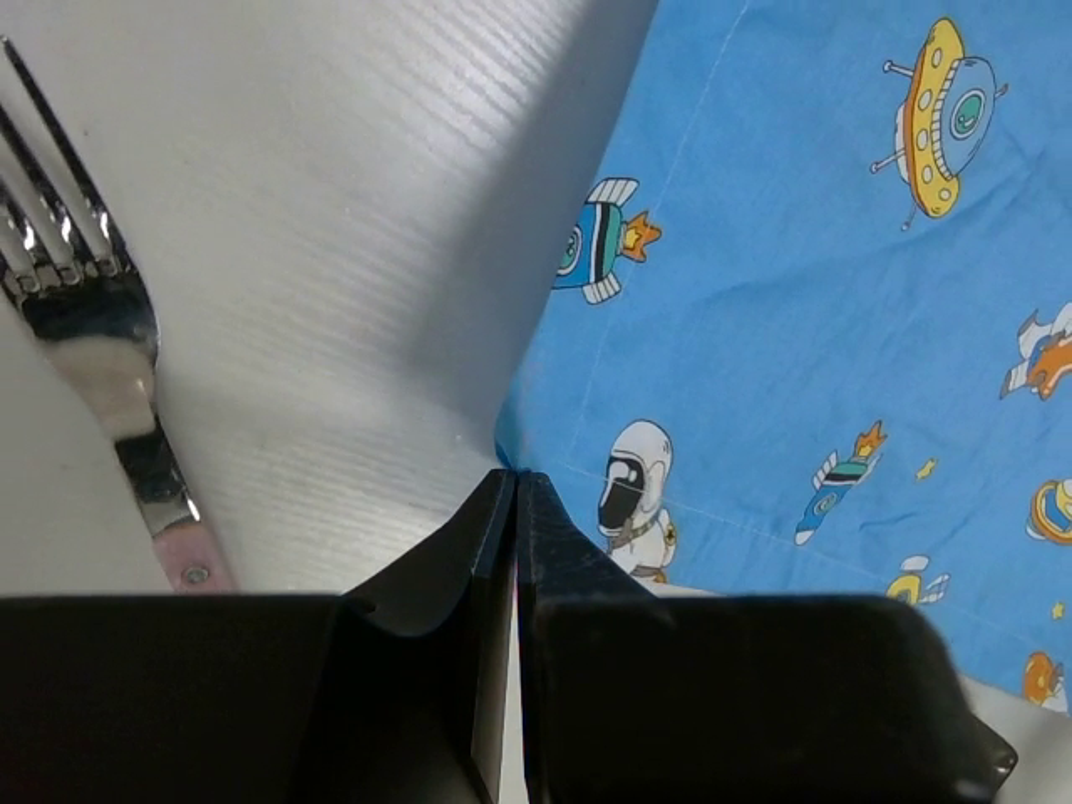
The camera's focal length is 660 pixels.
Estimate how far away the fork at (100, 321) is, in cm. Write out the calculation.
Actual span: about 2.3 cm
Edge pixels: (42, 350), (147, 298)
Span in pixels = sqrt((147 - 42)^2 + (350 - 298)^2) = 117 px
Depth = focal length * actual span / span in pixels = 660 * 2.3 / 117 = 13.0 cm
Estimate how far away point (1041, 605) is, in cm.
33.9
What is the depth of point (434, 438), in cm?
17.5
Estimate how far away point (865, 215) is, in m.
0.202
